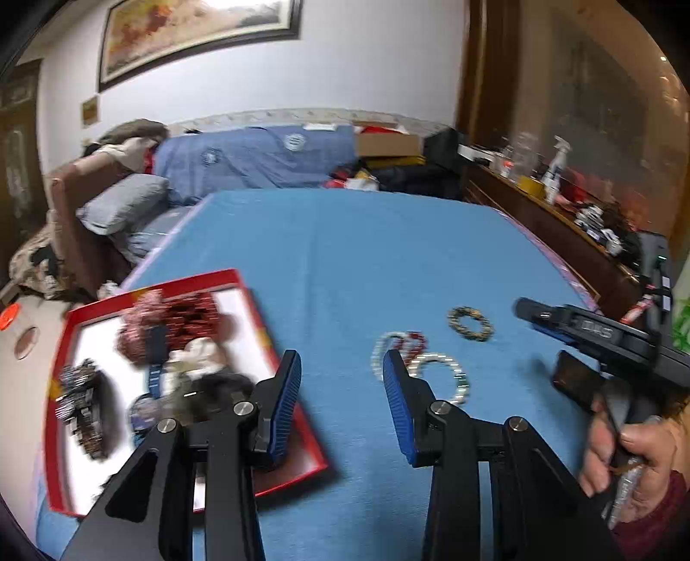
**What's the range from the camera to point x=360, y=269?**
405 millimetres

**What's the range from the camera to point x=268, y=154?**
1470 millimetres

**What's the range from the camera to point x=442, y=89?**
1414 millimetres

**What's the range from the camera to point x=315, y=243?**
455 millimetres

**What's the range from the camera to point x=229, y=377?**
166 millimetres

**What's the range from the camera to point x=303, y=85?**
1429 millimetres

